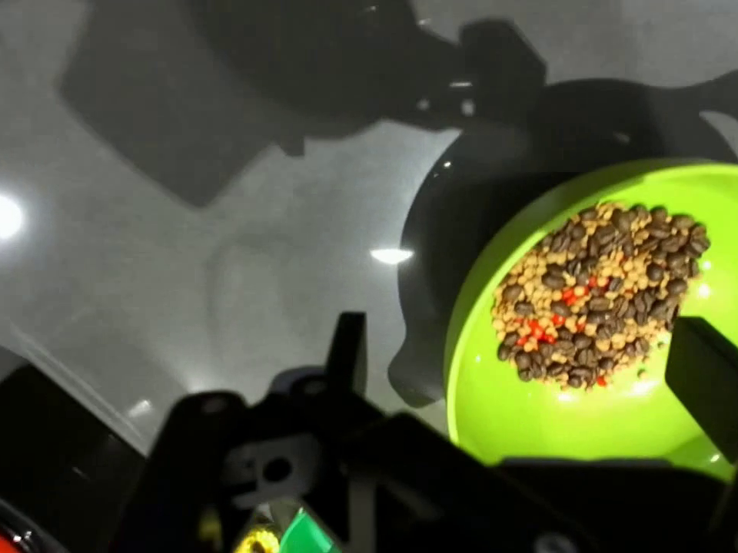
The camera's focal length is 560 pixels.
the surface at (x=164, y=145) camera distance (centimetres):
28.4
more distant: the surface at (x=497, y=257) or the surface at (x=499, y=398):
surface at (x=499, y=398)
nearer to lens (the surface at (x=191, y=302) / the surface at (x=693, y=169)):
surface at (x=693, y=169)
Distance (the surface at (x=191, y=302), the surface at (x=499, y=398)) (centimetres):
17.4
the surface at (x=497, y=257) distance from the surface at (x=308, y=145) (centimetres):
11.5
the surface at (x=232, y=46) camera range (centimetres):
26.7
direct distance the surface at (x=693, y=169)–the surface at (x=164, y=145) (centimetres):
23.5
camera depth of the surface at (x=308, y=145) (centimetres):
28.2
